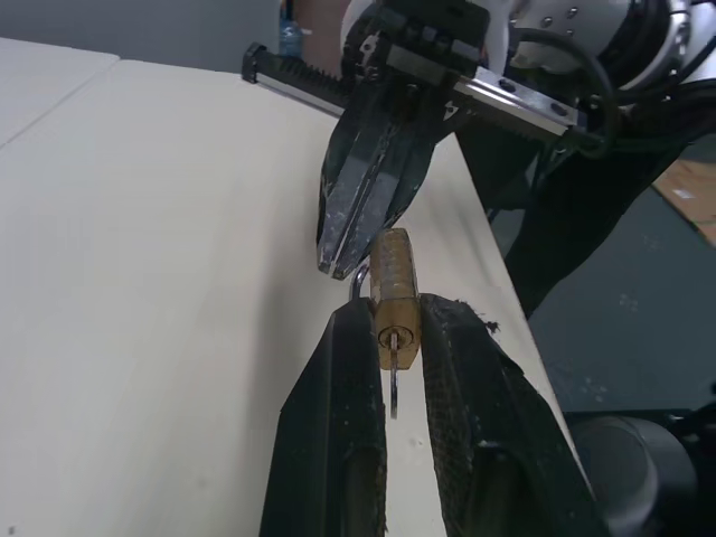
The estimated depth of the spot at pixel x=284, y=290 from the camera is 26.1cm.
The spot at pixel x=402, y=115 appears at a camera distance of 14.2cm.
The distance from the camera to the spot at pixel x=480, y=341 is 7.5cm.
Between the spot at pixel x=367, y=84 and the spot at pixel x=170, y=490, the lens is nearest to the spot at pixel x=367, y=84.
